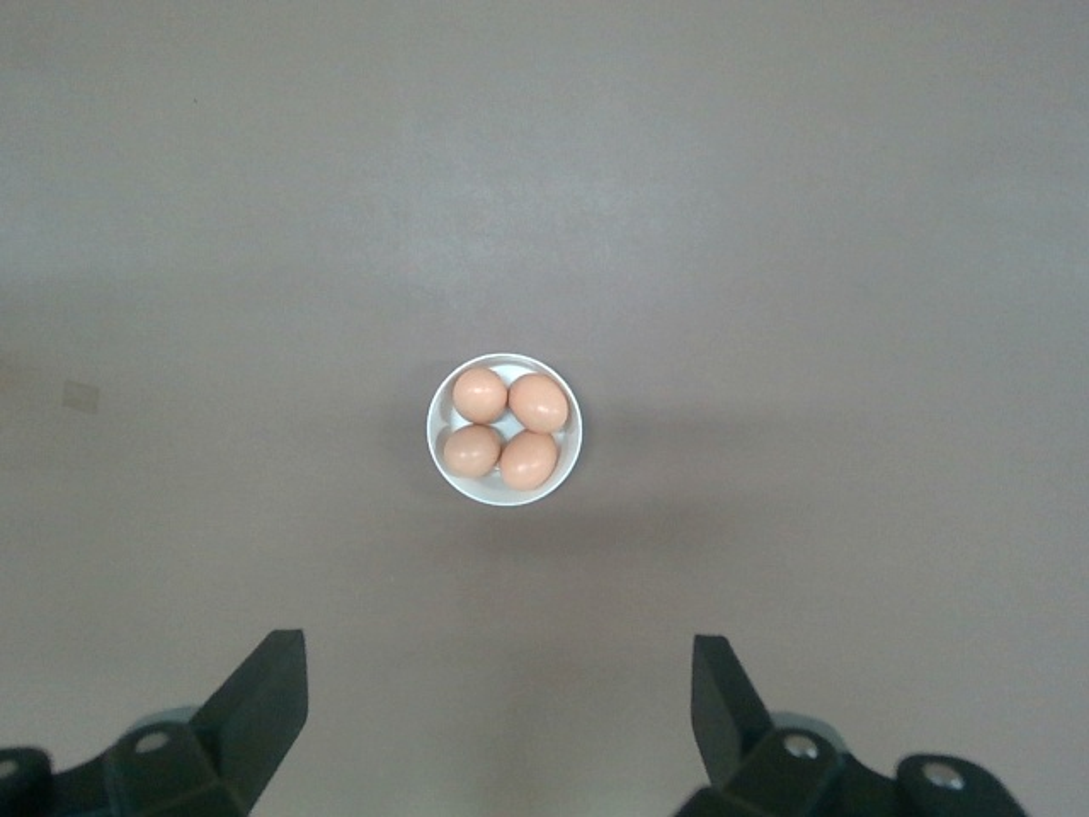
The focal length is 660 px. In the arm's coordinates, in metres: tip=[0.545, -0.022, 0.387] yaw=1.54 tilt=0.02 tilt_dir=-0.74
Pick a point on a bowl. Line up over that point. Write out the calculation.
Bowl: at (502, 426)
Going straight down, the gripper lands at: (536, 429)
Offset right in the picture ≈ -0.028 m
Offset up in the picture ≈ -0.001 m
Picture right, in the arm's axes = (cos(yaw), sin(yaw)) = (cos(1.54), sin(1.54)) = (0.031, 1.000)
Picture up, in the arm's axes = (-sin(yaw), cos(yaw)) = (-1.000, 0.031)
Move = offset right × picture right + offset up × picture up = -0.028 × (0.031, 1.000) + (-0.001) × (-1.000, 0.031) = (0.000, -0.028) m
Target = tip + move = (0.545, -0.022) + (0.000, -0.028) = (0.545, -0.050) m
Length of the move = √(0.000² + (-0.028)²) = 0.028 m
Lined up before the move (within 0.02 m)? 0.028 ≥ 0.02, so no
